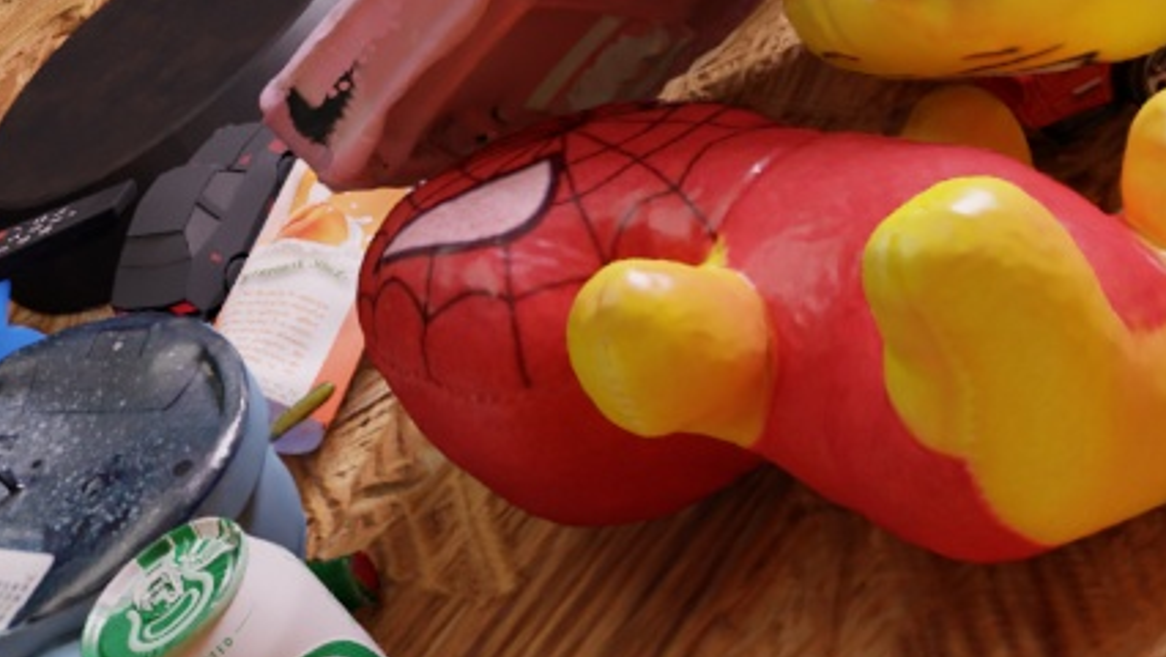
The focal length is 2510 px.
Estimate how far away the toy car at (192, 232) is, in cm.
82.2
